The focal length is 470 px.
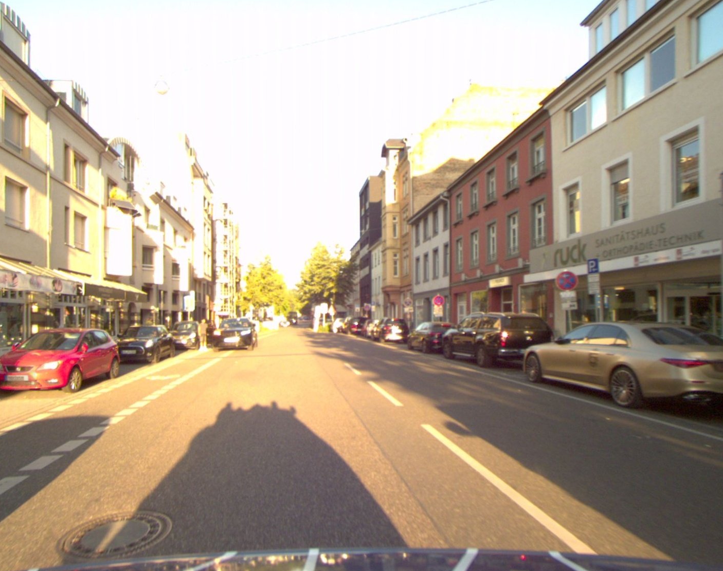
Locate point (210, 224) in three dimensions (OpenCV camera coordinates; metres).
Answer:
(-16.50, -6.52, 49.66)

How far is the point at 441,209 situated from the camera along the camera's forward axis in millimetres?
33429

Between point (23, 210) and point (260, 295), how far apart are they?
3547cm

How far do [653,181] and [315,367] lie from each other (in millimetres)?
11102

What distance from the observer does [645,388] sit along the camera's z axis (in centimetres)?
787

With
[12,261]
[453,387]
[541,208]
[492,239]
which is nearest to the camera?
[453,387]

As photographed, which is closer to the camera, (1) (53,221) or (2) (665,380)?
(2) (665,380)

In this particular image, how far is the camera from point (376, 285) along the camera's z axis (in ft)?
190

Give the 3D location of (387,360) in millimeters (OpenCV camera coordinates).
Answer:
(895, 2842, 17570)

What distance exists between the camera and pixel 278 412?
26.0 feet

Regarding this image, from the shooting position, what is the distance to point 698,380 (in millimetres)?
7362

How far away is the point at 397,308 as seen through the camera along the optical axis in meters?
44.9

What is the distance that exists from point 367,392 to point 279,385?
242 cm

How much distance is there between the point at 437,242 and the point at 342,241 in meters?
21.9

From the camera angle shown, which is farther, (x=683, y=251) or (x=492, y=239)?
(x=492, y=239)

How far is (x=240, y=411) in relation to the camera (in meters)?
8.00

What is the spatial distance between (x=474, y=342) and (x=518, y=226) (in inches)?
342

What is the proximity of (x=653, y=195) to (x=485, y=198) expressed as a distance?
12.1 metres

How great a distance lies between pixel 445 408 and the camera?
824 cm

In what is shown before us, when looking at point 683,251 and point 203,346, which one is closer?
point 683,251

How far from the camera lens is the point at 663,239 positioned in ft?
40.4

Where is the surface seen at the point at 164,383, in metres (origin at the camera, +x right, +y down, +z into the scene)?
(-5.32, 2.63, 11.97)

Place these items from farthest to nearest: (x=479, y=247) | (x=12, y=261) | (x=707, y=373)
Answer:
(x=479, y=247)
(x=12, y=261)
(x=707, y=373)
